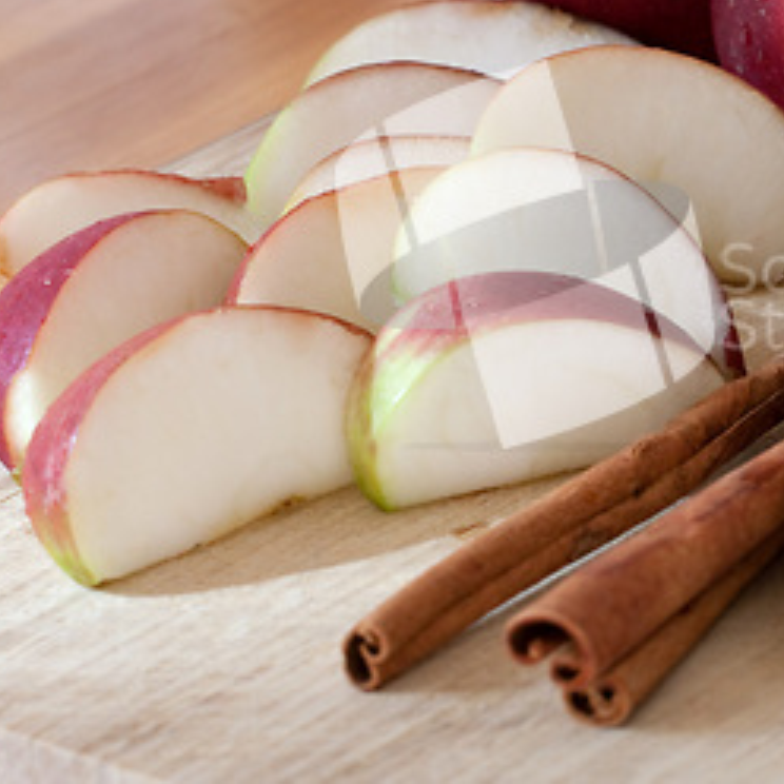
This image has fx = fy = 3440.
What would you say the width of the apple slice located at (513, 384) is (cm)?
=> 3.5 cm.
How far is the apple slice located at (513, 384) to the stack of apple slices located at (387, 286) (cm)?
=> 4.7 cm.
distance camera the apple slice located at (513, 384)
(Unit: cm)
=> 58.1 cm.
